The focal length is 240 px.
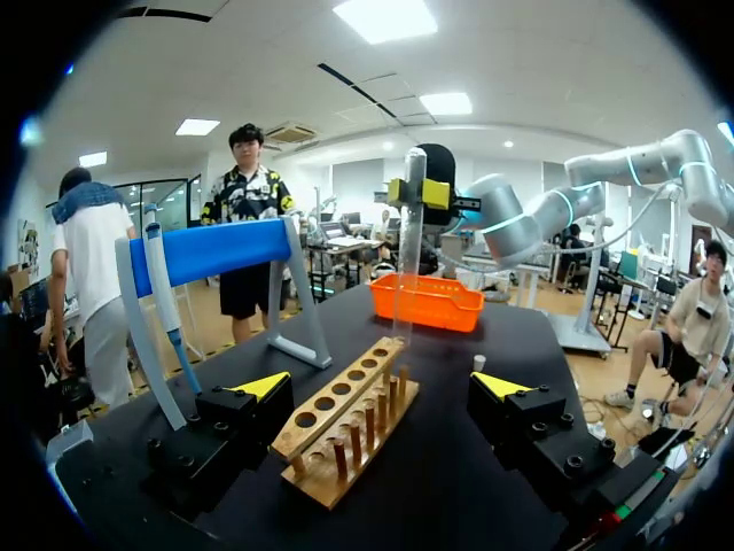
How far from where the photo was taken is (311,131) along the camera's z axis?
3424mm

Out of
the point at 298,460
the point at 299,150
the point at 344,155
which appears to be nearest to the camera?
the point at 298,460

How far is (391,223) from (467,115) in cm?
274.4

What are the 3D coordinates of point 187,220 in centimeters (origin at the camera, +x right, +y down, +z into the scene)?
(-438.1, -151.4, 417.1)

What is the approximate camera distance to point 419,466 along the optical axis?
0.23 meters

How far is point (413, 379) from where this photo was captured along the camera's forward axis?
39.8cm

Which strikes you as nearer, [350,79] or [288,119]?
[350,79]

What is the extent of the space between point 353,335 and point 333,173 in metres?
6.54

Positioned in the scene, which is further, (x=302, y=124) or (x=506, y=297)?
(x=302, y=124)

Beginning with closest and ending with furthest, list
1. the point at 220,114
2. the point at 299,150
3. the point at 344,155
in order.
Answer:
the point at 220,114, the point at 299,150, the point at 344,155

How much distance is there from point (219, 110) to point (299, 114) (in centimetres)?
119.3

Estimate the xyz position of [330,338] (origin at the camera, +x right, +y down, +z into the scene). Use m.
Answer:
(-0.108, 0.116, 0.539)

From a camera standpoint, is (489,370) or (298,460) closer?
(298,460)

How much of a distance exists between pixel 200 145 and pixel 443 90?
399.4 centimetres

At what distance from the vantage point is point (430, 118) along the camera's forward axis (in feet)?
10.03

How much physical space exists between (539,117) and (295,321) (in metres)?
3.84

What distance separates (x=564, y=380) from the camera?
342mm

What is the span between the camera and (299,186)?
18.037ft

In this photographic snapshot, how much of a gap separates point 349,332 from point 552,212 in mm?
531

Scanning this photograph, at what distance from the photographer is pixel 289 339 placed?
52.5 centimetres

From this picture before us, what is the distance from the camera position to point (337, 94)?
227.3 centimetres

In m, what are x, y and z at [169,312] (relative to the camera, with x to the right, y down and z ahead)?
(-0.223, 0.027, 0.187)

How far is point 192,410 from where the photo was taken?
264 mm
